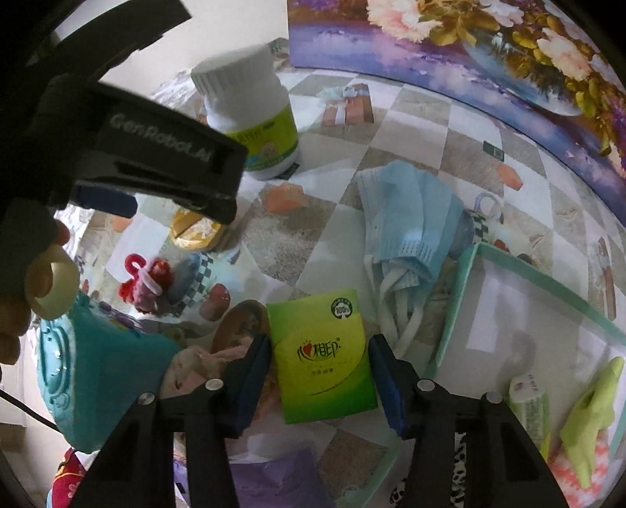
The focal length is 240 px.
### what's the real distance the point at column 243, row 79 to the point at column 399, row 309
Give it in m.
~0.156 metres

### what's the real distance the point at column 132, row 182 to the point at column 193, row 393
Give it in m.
~0.076 metres

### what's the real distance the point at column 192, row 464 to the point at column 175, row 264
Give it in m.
~0.157 metres

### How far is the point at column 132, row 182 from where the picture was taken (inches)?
~2.3 inches

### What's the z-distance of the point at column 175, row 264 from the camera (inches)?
~6.5 inches

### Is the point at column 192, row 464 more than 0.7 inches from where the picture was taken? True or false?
true

